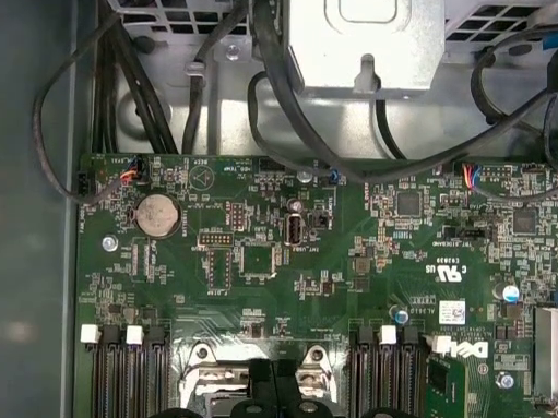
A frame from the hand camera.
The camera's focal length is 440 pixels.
Q: From this vantage point, how far off is the spot at [381, 162]?
(a) 34.4 cm (b) 21.7 cm
A: (b)
Q: please estimate depth for the spot at [190, 34]
(a) 21.7 cm (b) 10.7 cm
A: (a)
Q: What depth would a depth sensor at the camera report for the spot at [238, 131]?
(a) 33.1 cm (b) 48.4 cm (c) 22.6 cm
A: (c)
Q: How much is the distance from the spot at [381, 162] to the spot at [401, 188]? Report lengths in cm.
A: 1.6 cm
Q: What's the camera's distance to the spot at [401, 188]?
(a) 47.9 cm (b) 10.0 cm (c) 4.5 cm (d) 21.8 cm
A: (d)
Q: Depth to the spot at [76, 115], please.
(a) 37.2 cm (b) 20.5 cm (c) 67.4 cm
A: (b)
Q: Give the 3D distance separating the spot at [360, 177] and the spot at [76, 115].
(a) 13.9 cm (b) 21.7 cm
A: (a)
